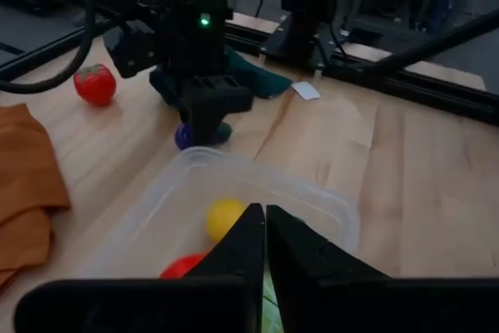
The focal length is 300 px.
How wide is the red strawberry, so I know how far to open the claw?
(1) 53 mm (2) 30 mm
(1) 53 mm
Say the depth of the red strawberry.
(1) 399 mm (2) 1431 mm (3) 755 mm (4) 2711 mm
(1) 399 mm
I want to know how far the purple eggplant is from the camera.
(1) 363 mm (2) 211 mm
(1) 363 mm
